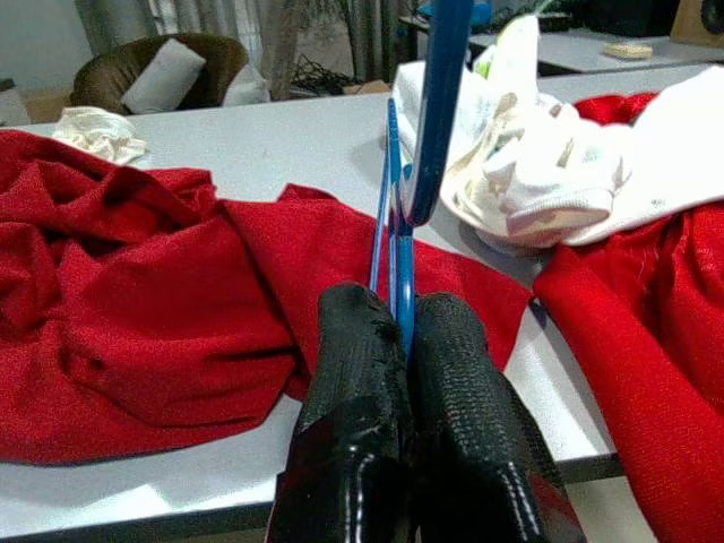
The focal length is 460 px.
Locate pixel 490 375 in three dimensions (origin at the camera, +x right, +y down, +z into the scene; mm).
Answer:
(19, 16, 67)

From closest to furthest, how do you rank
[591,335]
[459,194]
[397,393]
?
1. [397,393]
2. [591,335]
3. [459,194]

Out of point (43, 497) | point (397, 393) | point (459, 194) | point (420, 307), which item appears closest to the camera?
point (397, 393)

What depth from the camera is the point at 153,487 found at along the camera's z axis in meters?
0.184

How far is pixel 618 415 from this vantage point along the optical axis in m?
0.187

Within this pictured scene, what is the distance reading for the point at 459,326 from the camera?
0.078m

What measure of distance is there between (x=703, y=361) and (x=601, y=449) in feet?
0.191

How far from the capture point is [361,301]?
8.5cm

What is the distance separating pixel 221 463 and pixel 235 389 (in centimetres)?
3.1

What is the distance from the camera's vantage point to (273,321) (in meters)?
0.203

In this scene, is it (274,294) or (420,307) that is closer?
(420,307)

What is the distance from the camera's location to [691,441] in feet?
0.558

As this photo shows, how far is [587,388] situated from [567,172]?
111 millimetres

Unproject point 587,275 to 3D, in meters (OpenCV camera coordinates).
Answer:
(0.125, 0.005, 0.249)

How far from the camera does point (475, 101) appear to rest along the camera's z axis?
15.48 inches

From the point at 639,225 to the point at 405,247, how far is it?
0.241 m

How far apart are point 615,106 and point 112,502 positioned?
475 mm

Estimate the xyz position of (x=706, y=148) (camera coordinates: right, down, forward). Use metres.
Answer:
(0.231, -0.079, 0.302)

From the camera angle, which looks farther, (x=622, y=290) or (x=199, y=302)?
(x=622, y=290)

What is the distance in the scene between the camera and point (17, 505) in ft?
0.593

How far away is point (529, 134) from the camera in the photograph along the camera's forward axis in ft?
1.138

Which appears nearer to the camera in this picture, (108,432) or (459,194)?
(108,432)

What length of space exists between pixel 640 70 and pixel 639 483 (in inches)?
34.90
